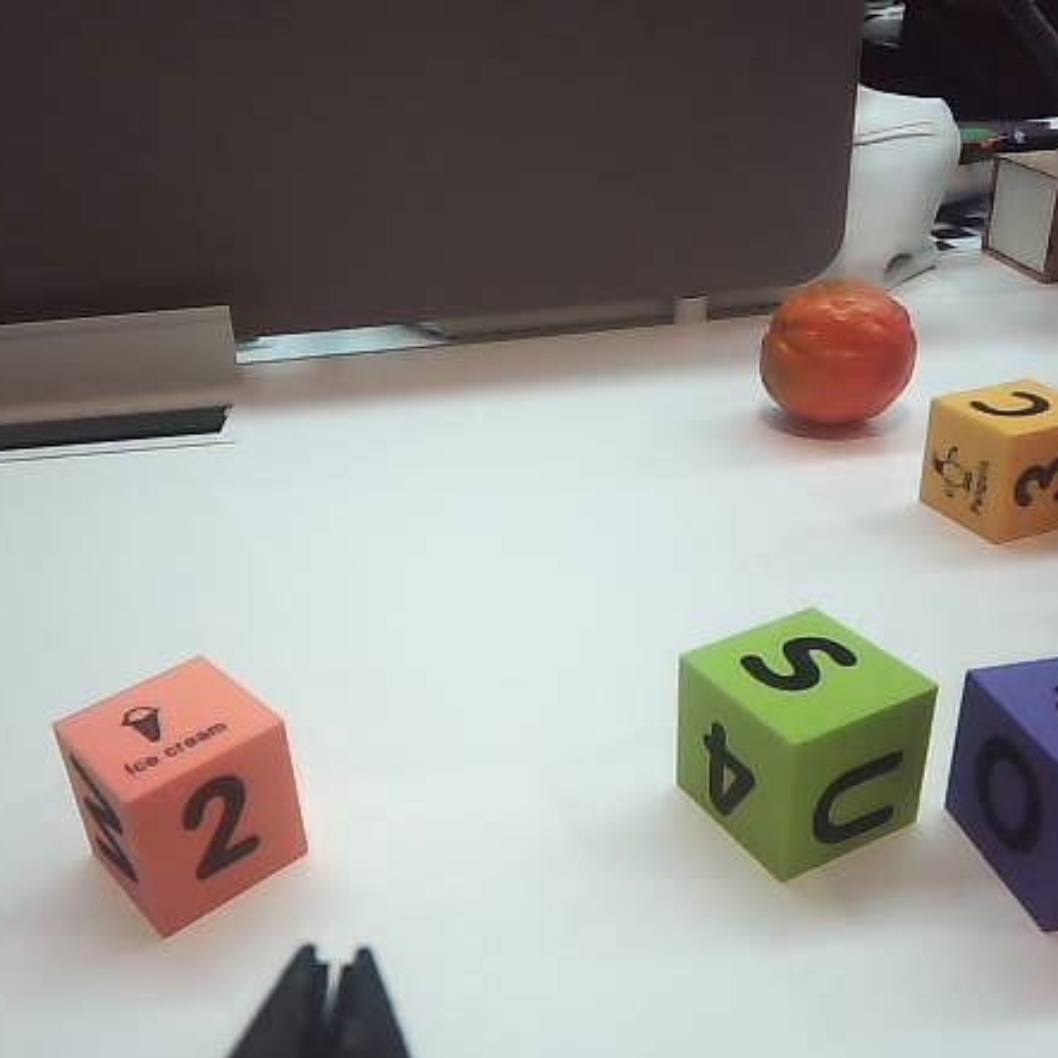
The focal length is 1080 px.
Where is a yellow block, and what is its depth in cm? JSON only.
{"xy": [1016, 462], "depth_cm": 44.8}
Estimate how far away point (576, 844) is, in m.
0.329
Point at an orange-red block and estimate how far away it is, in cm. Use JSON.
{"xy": [182, 796], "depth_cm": 29.8}
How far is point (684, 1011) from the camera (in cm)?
27.4
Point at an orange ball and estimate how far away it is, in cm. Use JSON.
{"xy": [837, 354], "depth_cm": 54.6}
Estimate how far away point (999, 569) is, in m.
0.447
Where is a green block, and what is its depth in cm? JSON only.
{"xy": [801, 741], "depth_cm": 28.7}
